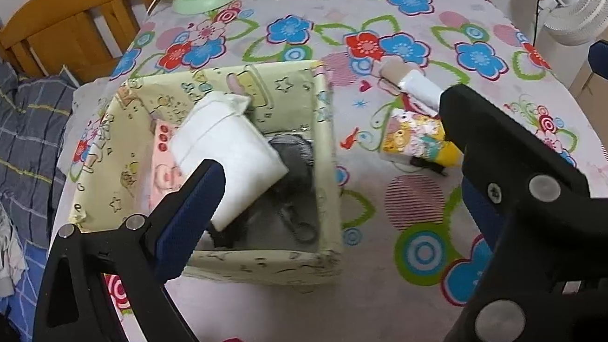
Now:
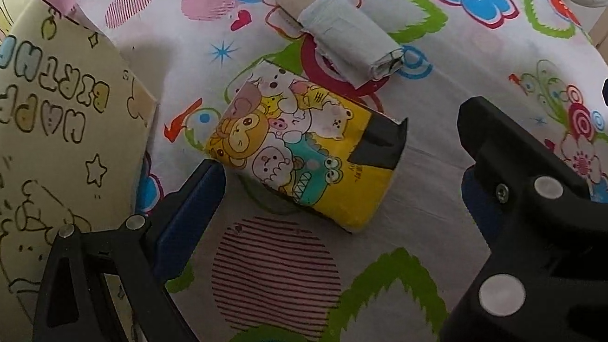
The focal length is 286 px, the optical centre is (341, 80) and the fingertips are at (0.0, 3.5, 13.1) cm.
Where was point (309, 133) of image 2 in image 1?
[426, 133]
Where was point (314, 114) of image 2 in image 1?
[425, 126]
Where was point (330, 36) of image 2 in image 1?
[420, 93]
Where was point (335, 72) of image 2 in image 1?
[421, 110]
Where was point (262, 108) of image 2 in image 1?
[403, 127]
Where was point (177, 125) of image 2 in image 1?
[350, 140]
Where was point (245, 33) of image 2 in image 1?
[369, 93]
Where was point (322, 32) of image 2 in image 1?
[414, 91]
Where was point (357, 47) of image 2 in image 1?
[433, 98]
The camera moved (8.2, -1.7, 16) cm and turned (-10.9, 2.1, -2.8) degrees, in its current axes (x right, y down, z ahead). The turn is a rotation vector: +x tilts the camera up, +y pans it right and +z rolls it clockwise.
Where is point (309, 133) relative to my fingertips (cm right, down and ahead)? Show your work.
In image 1: (426, 133)
Lens distortion: small
Corrected for the turn = (426, 133) rotated by (10.9, -2.1, 2.8) degrees = (412, 81)
Parallax in x = 412 - 309 = 103 px
Pixels from centre = 412 - 341 = 71 px
Depth = (focal length · move right - pixels from centre · move ahead) / parallax = (286 · 8.2 - 71 · 16) / 103 = (2345.2 - 1136) / 103 = 1209.2 / 103 = 11.7 cm
Right of the camera = (x - centre x) · depth / focal length = (309 - 341) · 11.7 / 286 = -1.3 cm
Down from the camera = (y - centre y) · depth / focal length = (133 - 80) · 11.7 / 286 = 2.2 cm
From the fingertips = (right, down, depth) - fingertips = (-1.3, 2.2, 11.7) - (0.0, 3.5, 13.1) = (-1.3, -1.3, -1.4) cm
Between the fingers? maybe
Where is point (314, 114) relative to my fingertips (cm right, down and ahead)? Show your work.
In image 1: (425, 126)
Lens distortion: small
Corrected for the turn = (425, 126) rotated by (10.9, -2.1, 2.8) degrees = (412, 75)
Parallax in x = 412 - 314 = 98 px
Pixels from centre = 412 - 341 = 71 px
Depth = (focal length · move right - pixels from centre · move ahead) / parallax = (286 · 8.2 - 71 · 16) / 98 = (2345.2 - 1136) / 98 = 1209.2 / 98 = 12.3 cm
Right of the camera = (x - centre x) · depth / focal length = (314 - 341) · 12.3 / 286 = -1.2 cm
Down from the camera = (y - centre y) · depth / focal length = (114 - 80) · 12.3 / 286 = 1.5 cm
From the fingertips = (right, down, depth) - fingertips = (-1.2, 1.5, 12.3) - (0.0, 3.5, 13.1) = (-1.2, -2.0, -0.8) cm
Between the fingers? no
